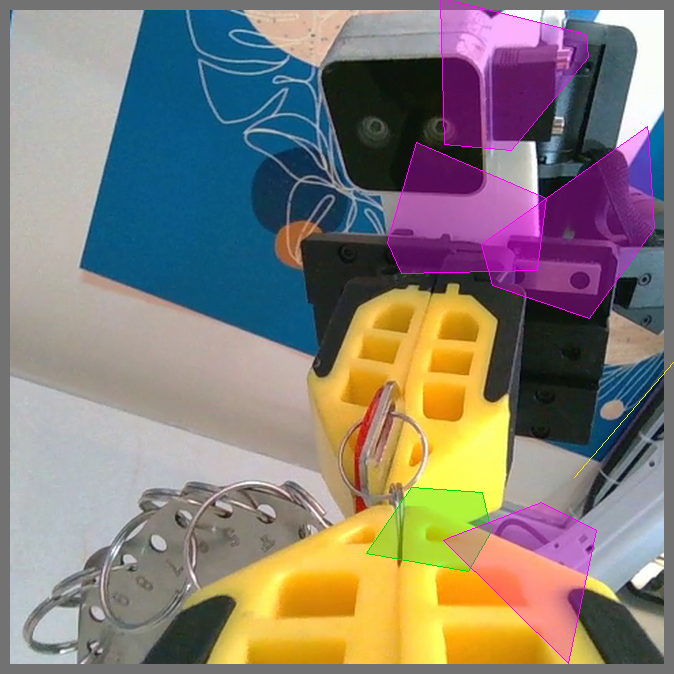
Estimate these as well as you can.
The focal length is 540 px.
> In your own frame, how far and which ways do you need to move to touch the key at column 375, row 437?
left by 5 mm, up by 6 mm and forward by 20 mm
